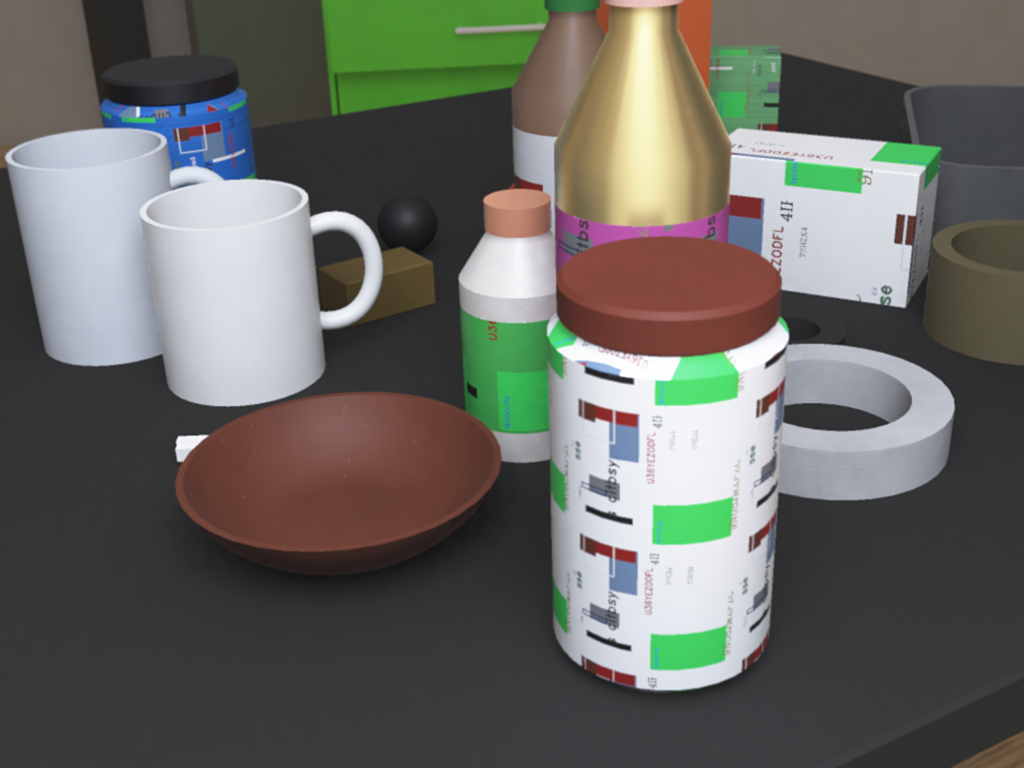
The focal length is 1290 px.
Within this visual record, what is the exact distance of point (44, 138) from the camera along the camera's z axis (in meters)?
0.726

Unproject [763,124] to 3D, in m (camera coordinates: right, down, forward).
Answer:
(0.188, -0.194, 0.968)

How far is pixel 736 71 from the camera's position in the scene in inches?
37.58

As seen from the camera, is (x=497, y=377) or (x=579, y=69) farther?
(x=579, y=69)

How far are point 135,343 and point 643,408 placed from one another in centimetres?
40.4

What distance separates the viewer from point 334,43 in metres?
2.358

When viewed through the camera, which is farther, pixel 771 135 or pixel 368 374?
pixel 771 135

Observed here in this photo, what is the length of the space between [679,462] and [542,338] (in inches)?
7.16

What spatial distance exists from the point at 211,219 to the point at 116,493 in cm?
18.1

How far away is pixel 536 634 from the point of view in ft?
1.580

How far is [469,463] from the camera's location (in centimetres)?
56.1

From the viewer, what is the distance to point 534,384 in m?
0.583

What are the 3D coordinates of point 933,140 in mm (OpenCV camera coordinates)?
(326, -188, 999)

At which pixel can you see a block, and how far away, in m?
(396,290), 0.760 m

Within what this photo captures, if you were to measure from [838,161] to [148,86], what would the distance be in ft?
1.329

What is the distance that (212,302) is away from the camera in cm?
63.8

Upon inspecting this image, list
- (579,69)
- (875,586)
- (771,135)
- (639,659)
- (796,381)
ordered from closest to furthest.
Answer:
(639,659) → (875,586) → (796,381) → (579,69) → (771,135)

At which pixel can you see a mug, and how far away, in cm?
[93,238], 68.3 cm

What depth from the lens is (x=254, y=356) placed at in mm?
654
